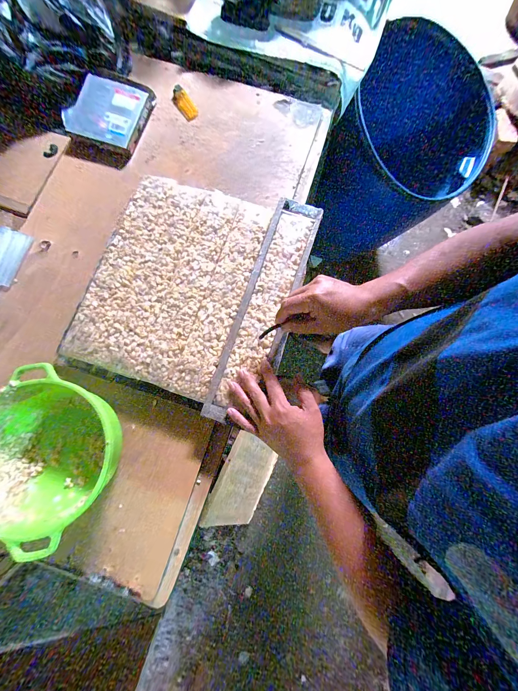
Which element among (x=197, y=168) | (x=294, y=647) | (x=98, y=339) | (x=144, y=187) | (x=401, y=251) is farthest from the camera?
(x=401, y=251)

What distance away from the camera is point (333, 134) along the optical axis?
2.460ft

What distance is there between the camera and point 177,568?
42.9cm

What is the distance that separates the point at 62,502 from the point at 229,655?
1.377 metres

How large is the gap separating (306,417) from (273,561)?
122.2 centimetres

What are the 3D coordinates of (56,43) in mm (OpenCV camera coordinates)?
(-407, -605, 523)

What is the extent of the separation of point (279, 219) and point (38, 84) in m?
0.571

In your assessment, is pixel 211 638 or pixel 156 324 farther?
pixel 211 638

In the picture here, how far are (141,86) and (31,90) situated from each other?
217mm

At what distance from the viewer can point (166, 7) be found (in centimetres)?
58.5

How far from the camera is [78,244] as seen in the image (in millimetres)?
526

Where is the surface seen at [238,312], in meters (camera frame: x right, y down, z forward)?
(-0.036, -0.057, 0.453)

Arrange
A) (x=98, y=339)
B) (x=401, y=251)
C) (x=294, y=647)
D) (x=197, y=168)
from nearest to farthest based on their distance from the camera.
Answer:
(x=98, y=339) → (x=197, y=168) → (x=294, y=647) → (x=401, y=251)

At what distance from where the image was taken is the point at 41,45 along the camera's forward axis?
1.693 feet

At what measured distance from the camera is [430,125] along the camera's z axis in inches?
33.32

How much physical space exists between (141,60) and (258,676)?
2.148 m

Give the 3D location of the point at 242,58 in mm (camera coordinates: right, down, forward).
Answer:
(-37, -656, 595)

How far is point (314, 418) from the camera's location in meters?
0.377

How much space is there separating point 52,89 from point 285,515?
1587 millimetres

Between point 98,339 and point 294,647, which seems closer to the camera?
point 98,339

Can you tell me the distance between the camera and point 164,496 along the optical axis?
1.459 ft

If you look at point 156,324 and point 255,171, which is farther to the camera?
point 255,171

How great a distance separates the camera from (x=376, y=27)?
640 millimetres
